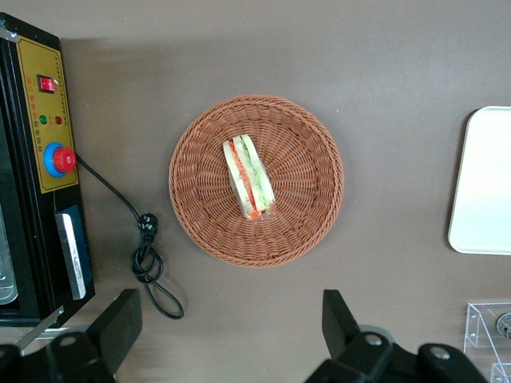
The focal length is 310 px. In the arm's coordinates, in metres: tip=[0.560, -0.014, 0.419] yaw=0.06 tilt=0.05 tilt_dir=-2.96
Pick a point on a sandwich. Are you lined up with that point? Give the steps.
Sandwich: pixel (251, 183)
Spot straight below the gripper: (259, 196)
Error right in the image ~ -0.012 m
Error up in the image ~ 0.017 m
Image right, in the arm's axes = (cos(yaw), sin(yaw)) = (cos(0.06), sin(0.06)) = (0.998, 0.060)
Image up, in the arm's axes = (-sin(yaw), cos(yaw)) = (-0.060, 0.998)
Move = error right * image right + error up * image up = -0.012 * (0.998, 0.060) + 0.017 * (-0.060, 0.998) = (-0.013, 0.016) m
Target = tip + move = (0.560, -0.014) + (-0.013, 0.016) = (0.547, 0.002) m
Length of the move = sqrt((-0.013)**2 + 0.016**2) = 0.021 m
Lined up (within 0.02 m)? 0.021 >= 0.02, so no
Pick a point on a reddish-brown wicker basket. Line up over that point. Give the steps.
Reddish-brown wicker basket: pixel (297, 149)
Spot straight below the gripper: (259, 196)
Error right in the image ~ 0.064 m
Error up in the image ~ 0.065 m
Image right, in the arm's axes = (cos(yaw), sin(yaw)) = (cos(0.06), sin(0.06)) = (0.998, 0.060)
Image up, in the arm's axes = (-sin(yaw), cos(yaw)) = (-0.060, 0.998)
Move = error right * image right + error up * image up = 0.064 * (0.998, 0.060) + 0.065 * (-0.060, 0.998) = (0.060, 0.069) m
Target = tip + move = (0.560, -0.014) + (0.060, 0.069) = (0.620, 0.055) m
Length of the move = sqrt(0.060**2 + 0.069**2) = 0.091 m
Already lined up (within 0.02 m)? 0.091 >= 0.02, so no
